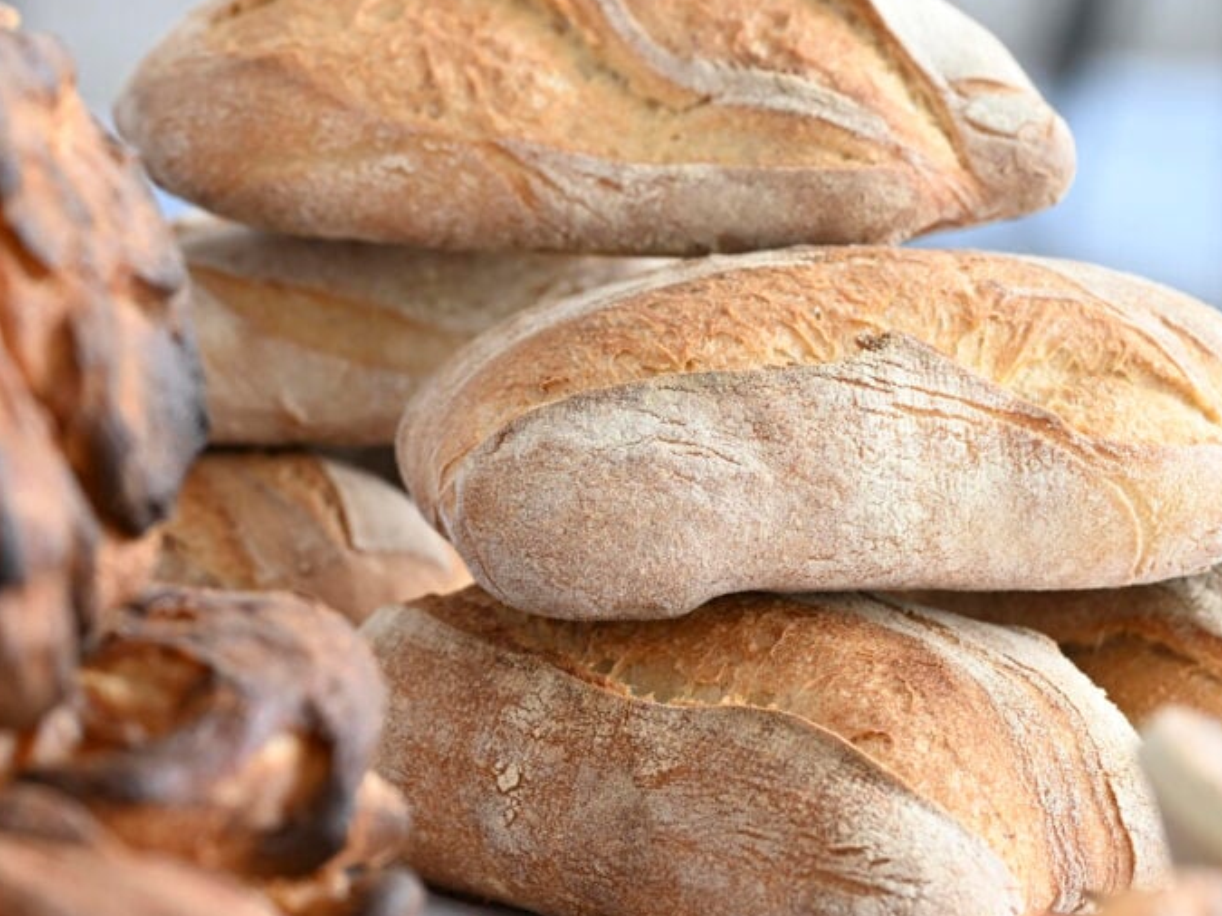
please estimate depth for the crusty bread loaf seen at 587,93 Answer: 902 mm
